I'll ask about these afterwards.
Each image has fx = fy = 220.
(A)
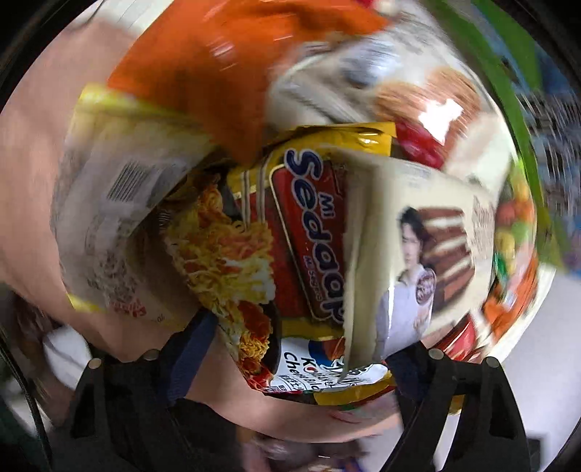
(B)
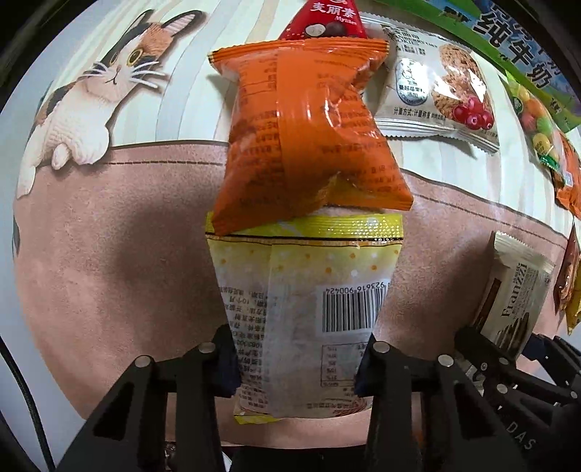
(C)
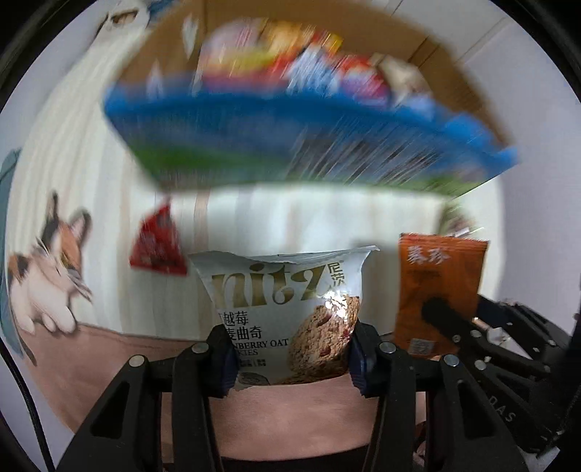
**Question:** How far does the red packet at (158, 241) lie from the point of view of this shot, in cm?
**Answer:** 16.5 centimeters.

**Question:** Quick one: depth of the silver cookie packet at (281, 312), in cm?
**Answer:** 8.4 centimeters.

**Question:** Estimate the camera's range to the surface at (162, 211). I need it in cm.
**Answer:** 16.8 centimeters.

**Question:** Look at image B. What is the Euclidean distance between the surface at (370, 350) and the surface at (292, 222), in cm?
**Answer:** 5.5 centimeters.

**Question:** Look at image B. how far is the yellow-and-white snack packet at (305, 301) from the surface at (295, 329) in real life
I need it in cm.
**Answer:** 1.1 centimeters.

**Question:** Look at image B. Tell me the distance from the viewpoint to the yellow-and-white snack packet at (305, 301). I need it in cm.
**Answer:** 7.0 centimeters.

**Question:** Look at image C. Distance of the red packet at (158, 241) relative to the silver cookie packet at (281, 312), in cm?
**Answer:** 14.0 centimeters.

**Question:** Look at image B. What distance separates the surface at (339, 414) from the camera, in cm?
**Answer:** 7.4 centimeters.

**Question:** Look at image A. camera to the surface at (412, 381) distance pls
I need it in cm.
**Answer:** 6.1 centimeters.

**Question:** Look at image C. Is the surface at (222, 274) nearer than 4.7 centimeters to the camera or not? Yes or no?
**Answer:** No.

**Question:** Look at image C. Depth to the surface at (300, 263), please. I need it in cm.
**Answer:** 8.9 centimeters.

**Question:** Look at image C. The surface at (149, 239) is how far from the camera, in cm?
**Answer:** 16.4 centimeters.

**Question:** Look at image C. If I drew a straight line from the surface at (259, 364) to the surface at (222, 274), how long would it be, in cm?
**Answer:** 4.1 centimeters.

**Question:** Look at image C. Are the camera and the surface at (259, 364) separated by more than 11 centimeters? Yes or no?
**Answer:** No.

